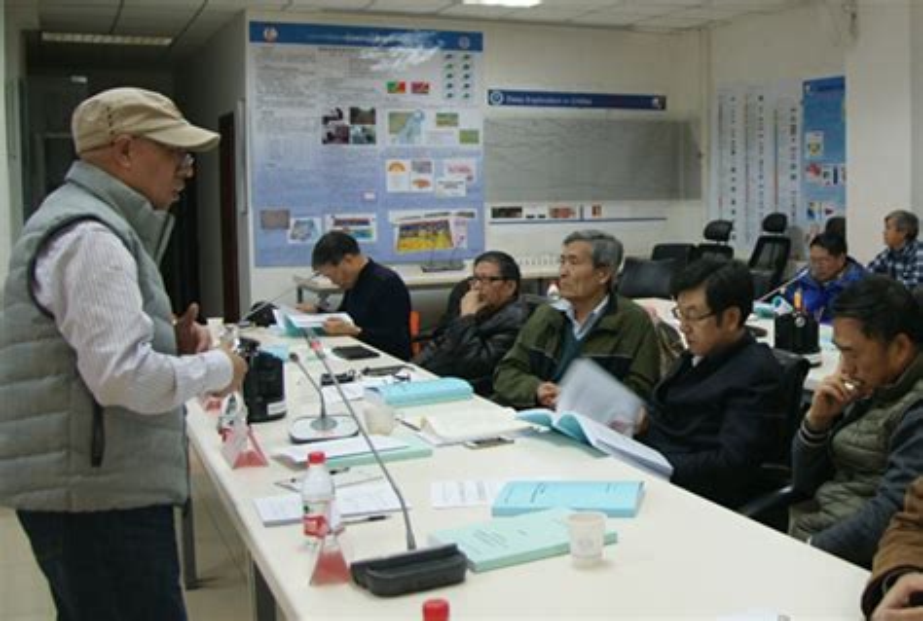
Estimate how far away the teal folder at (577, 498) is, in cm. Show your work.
Endpoints: (495, 498), (642, 499)
Physical size ≈ 31.3 cm
Size in pixels = sqrt((642 - 495)^2 + (499 - 498)^2) = 147 px
Focal length ≈ 980 px
Depth = focal length * physical size / size in pixels = 980 * 31.3 / 147 = 208.7 cm
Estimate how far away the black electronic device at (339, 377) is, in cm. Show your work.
Endpoints: (319, 379), (356, 376)
Physical size ≈ 13.3 cm
Size in pixels = sqrt((356 - 319)^2 + (379 - 376)^2) = 37 px
Depth = focal length * physical size / size in pixels = 980 * 13.3 / 37 = 352.3 cm
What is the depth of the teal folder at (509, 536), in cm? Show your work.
Endpoints: (430, 542), (569, 514)
Physical size ≈ 26.6 cm
Size in pixels = sqrt((569 - 430)^2 + (542 - 514)^2) = 142 px
Depth = focal length * physical size / size in pixels = 980 * 26.6 / 142 = 183.6 cm
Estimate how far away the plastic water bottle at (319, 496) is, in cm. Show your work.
Endpoints: (315, 451), (319, 538)
Physical size ≈ 16.4 cm
Size in pixels = sqrt((319 - 315)^2 + (538 - 451)^2) = 87 px
Depth = focal length * physical size / size in pixels = 980 * 16.4 / 87 = 184.7 cm
